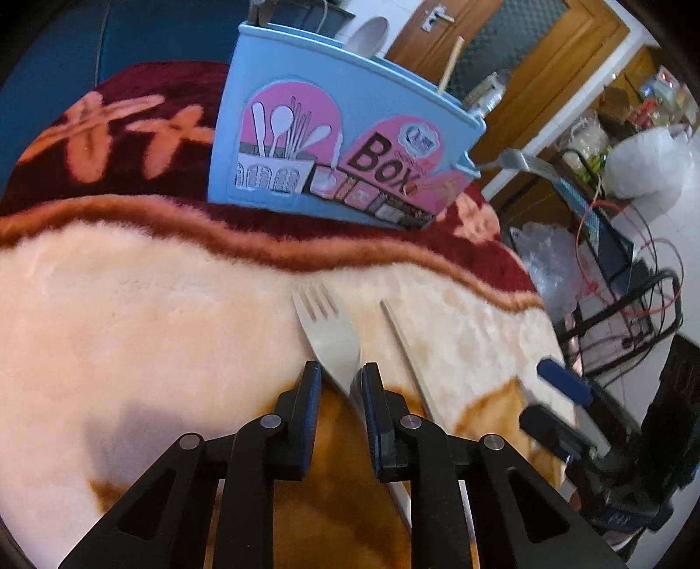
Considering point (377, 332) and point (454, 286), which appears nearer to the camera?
point (377, 332)

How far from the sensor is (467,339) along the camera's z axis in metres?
0.182

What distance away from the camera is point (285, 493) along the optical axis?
0.091 meters

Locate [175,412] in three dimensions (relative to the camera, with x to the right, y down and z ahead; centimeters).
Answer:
(-6.9, 4.6, 8.7)

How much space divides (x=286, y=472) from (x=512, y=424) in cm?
18.6

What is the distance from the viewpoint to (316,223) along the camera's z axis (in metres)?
0.170

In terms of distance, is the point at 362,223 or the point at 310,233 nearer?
the point at 310,233

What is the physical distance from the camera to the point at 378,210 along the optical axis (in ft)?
0.607

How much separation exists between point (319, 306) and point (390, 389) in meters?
0.058

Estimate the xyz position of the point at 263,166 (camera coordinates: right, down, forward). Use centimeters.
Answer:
(-4.5, -7.4, 13.2)

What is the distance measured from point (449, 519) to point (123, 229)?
0.582ft

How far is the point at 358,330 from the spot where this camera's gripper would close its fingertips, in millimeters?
24

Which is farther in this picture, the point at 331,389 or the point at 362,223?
the point at 362,223

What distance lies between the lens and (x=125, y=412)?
0.076 m

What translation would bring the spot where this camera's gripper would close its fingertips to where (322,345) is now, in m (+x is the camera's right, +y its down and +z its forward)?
(-0.010, -0.013, -0.004)

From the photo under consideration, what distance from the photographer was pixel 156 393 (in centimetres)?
8.7

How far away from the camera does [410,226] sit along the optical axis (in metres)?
0.218

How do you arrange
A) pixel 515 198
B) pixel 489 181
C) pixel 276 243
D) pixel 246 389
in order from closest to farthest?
pixel 246 389 → pixel 276 243 → pixel 515 198 → pixel 489 181

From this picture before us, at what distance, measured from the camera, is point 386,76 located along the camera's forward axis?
9.4cm

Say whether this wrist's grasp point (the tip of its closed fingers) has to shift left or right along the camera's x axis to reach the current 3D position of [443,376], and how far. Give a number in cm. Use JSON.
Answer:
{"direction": "right", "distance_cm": 6.3}

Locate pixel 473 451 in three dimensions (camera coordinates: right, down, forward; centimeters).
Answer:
(3.8, 4.4, 6.3)

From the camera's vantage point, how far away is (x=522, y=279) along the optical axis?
28.5 centimetres

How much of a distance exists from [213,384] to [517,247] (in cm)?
57.7

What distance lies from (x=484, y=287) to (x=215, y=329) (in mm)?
221

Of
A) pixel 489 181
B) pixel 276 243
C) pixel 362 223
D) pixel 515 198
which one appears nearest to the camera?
pixel 276 243

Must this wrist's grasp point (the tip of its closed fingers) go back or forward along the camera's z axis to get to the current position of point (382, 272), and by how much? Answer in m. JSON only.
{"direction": "forward", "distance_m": 0.043}

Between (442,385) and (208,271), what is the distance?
5.78 inches
